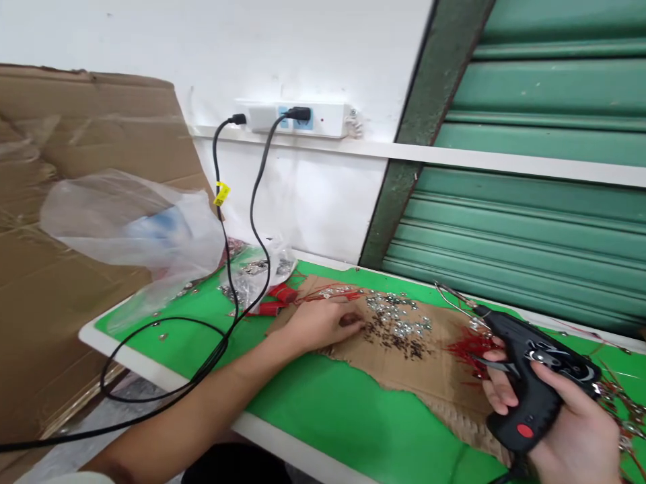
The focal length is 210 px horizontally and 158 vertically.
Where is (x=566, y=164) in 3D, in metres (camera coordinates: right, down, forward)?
(0.332, -0.139, 0.284)

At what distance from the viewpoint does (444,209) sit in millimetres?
385

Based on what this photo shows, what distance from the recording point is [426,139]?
296mm

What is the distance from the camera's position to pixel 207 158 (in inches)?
18.72

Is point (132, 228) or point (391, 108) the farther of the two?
point (132, 228)

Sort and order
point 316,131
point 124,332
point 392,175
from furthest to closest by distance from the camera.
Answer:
point 124,332 → point 392,175 → point 316,131

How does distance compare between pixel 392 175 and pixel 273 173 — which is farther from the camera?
pixel 273 173

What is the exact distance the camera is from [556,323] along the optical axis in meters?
0.412

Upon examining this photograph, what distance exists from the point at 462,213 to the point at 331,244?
11.60 inches

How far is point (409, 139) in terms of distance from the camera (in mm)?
303

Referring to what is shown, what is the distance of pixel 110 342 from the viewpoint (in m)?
0.366

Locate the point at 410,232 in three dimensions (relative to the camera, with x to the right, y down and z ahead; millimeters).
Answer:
(186, -27, 446)

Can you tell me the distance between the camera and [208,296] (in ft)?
1.458

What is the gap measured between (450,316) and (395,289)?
116mm

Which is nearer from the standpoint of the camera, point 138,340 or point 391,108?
point 391,108

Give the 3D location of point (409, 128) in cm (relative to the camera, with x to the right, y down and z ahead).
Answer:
(12.0, -20.9, 29.2)

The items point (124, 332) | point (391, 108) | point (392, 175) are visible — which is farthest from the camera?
point (124, 332)

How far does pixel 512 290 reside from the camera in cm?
46.2

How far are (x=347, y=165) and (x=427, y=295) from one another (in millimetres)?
390

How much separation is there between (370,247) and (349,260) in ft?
0.288

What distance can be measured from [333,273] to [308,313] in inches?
6.82

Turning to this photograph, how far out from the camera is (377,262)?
1.723 feet

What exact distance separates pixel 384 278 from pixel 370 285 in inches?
1.75
